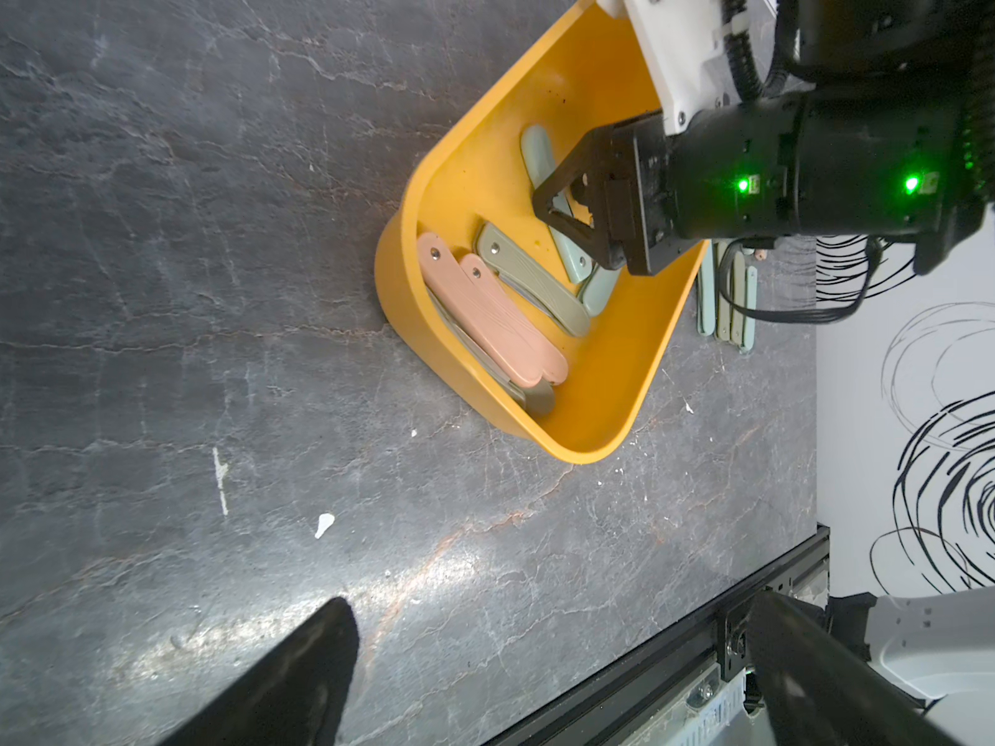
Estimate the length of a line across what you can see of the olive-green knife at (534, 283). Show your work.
True span: about 9.8 cm
Edges: (478, 235), (589, 330)
Span in pixels = sqrt((589 - 478)^2 + (330 - 235)^2) = 146 px
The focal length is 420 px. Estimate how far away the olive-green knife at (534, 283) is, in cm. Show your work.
Distance from the camera = focal length * true span / span in pixels = 420 * 9.8 / 146 = 28.2 cm
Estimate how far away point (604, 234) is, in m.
0.227
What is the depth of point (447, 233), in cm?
23.4
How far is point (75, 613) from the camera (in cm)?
14.0
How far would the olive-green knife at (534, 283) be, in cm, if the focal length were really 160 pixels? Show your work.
Distance from the camera = focal length * true span / span in pixels = 160 * 9.8 / 146 = 10.7 cm
